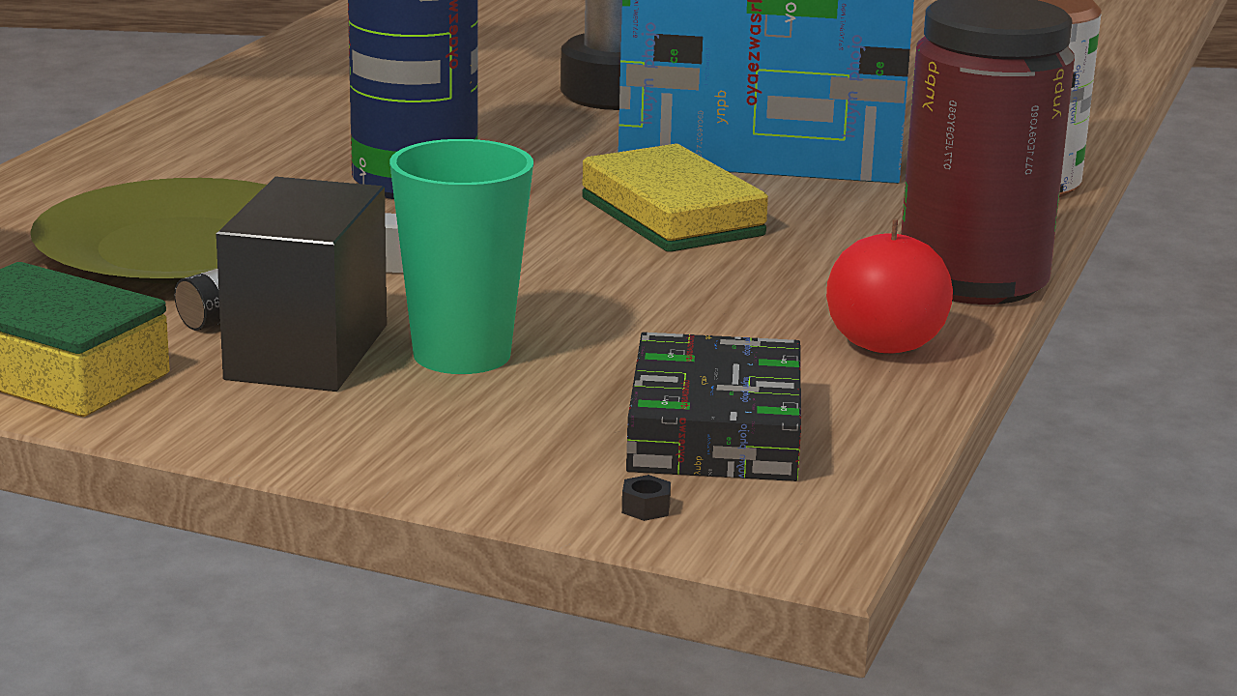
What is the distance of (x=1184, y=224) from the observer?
3461 millimetres

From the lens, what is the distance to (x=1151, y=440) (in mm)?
2736

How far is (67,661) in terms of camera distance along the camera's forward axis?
219.8cm

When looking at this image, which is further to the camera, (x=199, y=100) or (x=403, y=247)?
(x=199, y=100)

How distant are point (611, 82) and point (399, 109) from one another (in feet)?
0.726

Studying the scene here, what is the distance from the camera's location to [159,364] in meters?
1.016

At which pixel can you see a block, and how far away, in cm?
(302, 282), 99.4 cm

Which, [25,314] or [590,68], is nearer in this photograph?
[25,314]

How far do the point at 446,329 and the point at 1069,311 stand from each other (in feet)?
7.256

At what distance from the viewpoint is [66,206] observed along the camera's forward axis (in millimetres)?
1188

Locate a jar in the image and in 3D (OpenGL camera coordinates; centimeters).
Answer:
[989, 143], at (18.2, 10.1, -109.2)

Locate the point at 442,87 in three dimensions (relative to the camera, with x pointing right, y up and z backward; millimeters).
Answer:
(-97, 144, -1226)

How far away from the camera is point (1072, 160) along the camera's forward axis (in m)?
1.277

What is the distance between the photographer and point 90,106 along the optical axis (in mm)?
3870

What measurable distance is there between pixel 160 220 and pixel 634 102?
0.287 meters

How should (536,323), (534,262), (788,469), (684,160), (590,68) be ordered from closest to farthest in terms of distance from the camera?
(788,469)
(536,323)
(534,262)
(684,160)
(590,68)

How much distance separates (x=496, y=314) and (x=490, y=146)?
81 millimetres

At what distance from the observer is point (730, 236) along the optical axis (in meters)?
1.204

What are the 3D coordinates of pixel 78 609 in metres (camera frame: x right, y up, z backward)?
(-0.558, -0.270, -2.292)
